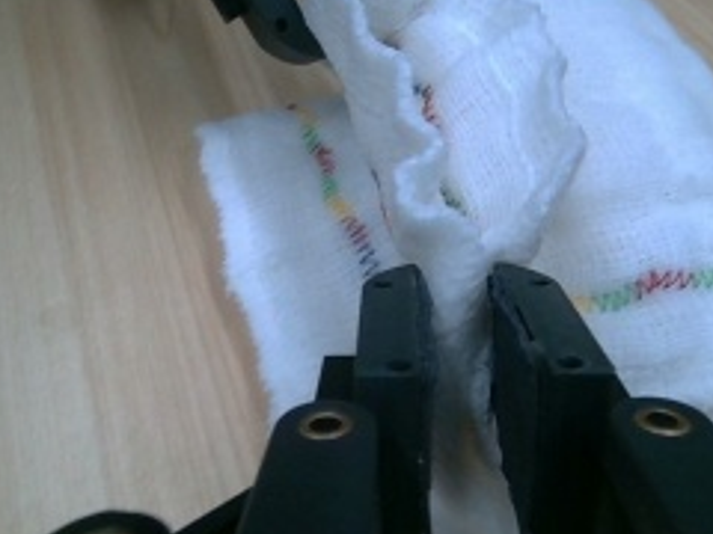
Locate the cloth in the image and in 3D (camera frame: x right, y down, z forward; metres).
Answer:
(607,197), at (0.050, -0.014, 0.125)

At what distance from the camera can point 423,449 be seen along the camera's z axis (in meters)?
0.074

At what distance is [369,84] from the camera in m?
0.118

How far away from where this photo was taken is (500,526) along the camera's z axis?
0.098m

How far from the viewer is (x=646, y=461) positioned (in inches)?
2.39

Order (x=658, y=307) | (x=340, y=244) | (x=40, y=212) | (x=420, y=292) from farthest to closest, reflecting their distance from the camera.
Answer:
(x=40, y=212) → (x=340, y=244) → (x=658, y=307) → (x=420, y=292)

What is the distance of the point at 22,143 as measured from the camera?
0.625 feet

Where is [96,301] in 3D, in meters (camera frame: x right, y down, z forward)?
(-0.063, 0.008, 0.163)

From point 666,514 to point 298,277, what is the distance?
10.4 cm

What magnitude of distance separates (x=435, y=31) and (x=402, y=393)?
84mm

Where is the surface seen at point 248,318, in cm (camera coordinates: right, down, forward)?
(-2.4, 1.2, 14.9)

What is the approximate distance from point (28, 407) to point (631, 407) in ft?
0.432

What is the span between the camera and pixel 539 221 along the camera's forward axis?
108mm

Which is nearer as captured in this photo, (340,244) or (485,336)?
(485,336)

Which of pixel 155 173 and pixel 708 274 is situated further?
pixel 155 173

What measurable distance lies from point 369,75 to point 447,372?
0.181 ft

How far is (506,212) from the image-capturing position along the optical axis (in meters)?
0.109

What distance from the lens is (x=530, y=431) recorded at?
0.076 meters
